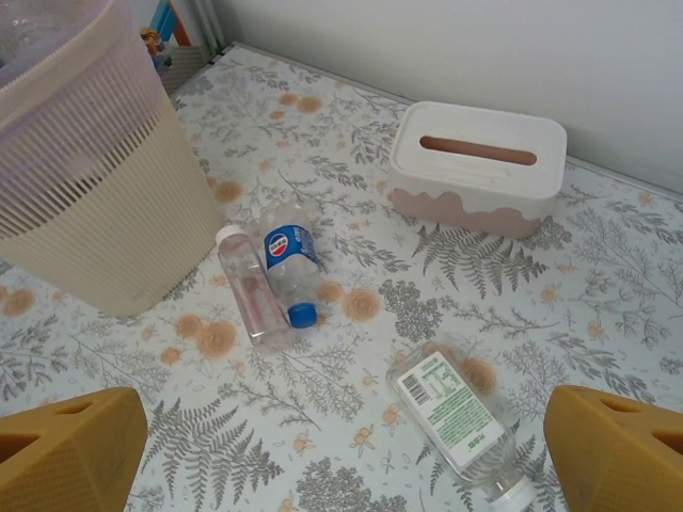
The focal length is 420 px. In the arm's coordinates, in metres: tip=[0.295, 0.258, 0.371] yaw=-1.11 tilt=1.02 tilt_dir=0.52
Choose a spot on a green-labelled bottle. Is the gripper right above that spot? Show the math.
Green-labelled bottle: at (454, 411)
Going straight down, the gripper lands at: (383, 491)
Error right in the picture: about 0.070 m
Error up in the picture: about 0.062 m
Picture right, in the arm's axes = (cos(yaw), sin(yaw)) = (cos(-1.11), sin(-1.11)) = (0.445, -0.896)
Picture up, in the arm's axes = (-sin(yaw), cos(yaw)) = (0.896, 0.445)
Move = error right * picture right + error up * picture up = 0.070 * (0.445, -0.896) + 0.062 * (0.896, 0.445) = (0.087, -0.035) m
Goal = tip + move = (0.295, 0.258) + (0.087, -0.035) = (0.382, 0.223) m
Distance to move = sqrt(0.087^2 + (-0.035)^2) = 0.094 m
Lined up (within 0.02 m)? 0.094 >= 0.02, so no
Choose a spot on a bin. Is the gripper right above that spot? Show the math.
Bin: at (85, 203)
Going straight down, the gripper lands at: (383, 491)
Error right in the picture: about -0.240 m
Error up in the picture: about 0.212 m
Picture right, in the arm's axes = (cos(yaw), sin(yaw)) = (cos(-1.11), sin(-1.11)) = (0.445, -0.896)
Picture up, in the arm's axes = (-sin(yaw), cos(yaw)) = (0.896, 0.445)
Move = error right * picture right + error up * picture up = -0.240 * (0.445, -0.896) + 0.212 * (0.896, 0.445) = (0.083, 0.309) m
Goal = tip + move = (0.295, 0.258) + (0.083, 0.309) = (0.378, 0.567) m
Distance to move = sqrt(0.083^2 + 0.309^2) = 0.320 m
Lined up (within 0.02 m)? 0.320 >= 0.02, so no
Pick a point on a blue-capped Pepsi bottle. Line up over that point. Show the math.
Blue-capped Pepsi bottle: at (288, 261)
Going straight down, the gripper lands at: (383, 491)
Error right in the picture: about -0.090 m
Error up in the picture: about 0.223 m
Picture right, in the arm's axes = (cos(yaw), sin(yaw)) = (cos(-1.11), sin(-1.11)) = (0.445, -0.896)
Picture up, in the arm's axes = (-sin(yaw), cos(yaw)) = (0.896, 0.445)
Move = error right * picture right + error up * picture up = -0.090 * (0.445, -0.896) + 0.223 * (0.896, 0.445) = (0.160, 0.180) m
Goal = tip + move = (0.295, 0.258) + (0.160, 0.180) = (0.455, 0.438) m
Distance to move = sqrt(0.160^2 + 0.180^2) = 0.241 m
Lined up already (within 0.02 m)? 0.241 >= 0.02, so no
